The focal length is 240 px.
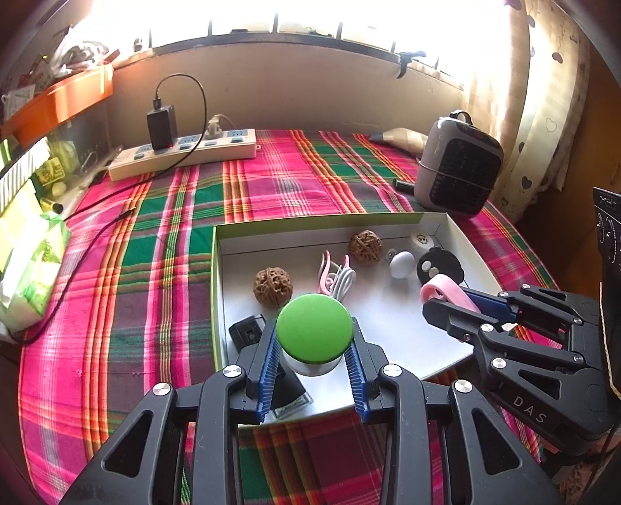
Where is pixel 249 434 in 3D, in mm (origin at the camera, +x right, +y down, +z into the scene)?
(-38, 105, 117)

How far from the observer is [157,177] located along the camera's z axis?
0.936ft

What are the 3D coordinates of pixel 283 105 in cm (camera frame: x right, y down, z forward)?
(-6.1, -35.6, 44.8)

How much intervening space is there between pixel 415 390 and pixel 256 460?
11.1cm

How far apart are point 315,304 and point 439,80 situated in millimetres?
696

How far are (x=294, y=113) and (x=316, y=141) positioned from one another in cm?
13.6

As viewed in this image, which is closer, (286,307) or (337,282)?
(286,307)

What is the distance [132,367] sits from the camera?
0.128 metres

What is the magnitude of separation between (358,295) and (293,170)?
21.3 centimetres

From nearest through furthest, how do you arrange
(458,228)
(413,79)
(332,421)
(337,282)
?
1. (332,421)
2. (337,282)
3. (458,228)
4. (413,79)

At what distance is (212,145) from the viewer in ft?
1.005

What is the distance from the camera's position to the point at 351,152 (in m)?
0.397

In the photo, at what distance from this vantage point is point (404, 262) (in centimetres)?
19.6

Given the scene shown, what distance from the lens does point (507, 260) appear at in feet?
0.860

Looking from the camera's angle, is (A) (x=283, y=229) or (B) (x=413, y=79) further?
(B) (x=413, y=79)

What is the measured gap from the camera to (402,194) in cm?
31.5

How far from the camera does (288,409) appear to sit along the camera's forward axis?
0.373ft
